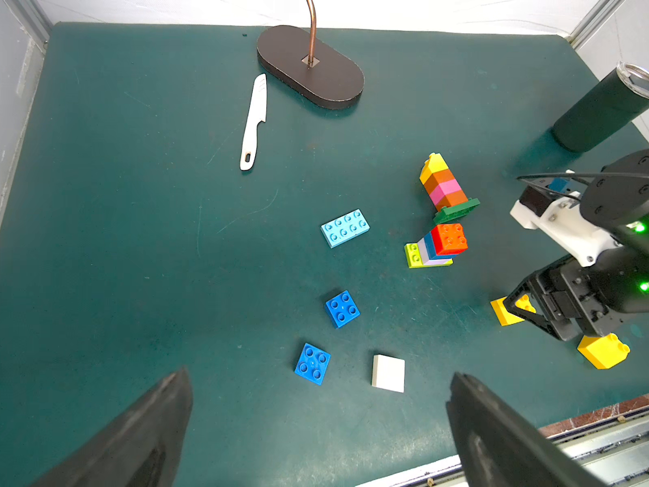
Is the surface at 112,226 or the surface at 41,95 the nearer one? Answer: The surface at 112,226
Is the surface at 343,444 or the surface at 160,231 the nearer one? Answer: The surface at 343,444
Is the surface at 78,357 or the surface at 436,287 the nearer one? Answer: The surface at 78,357
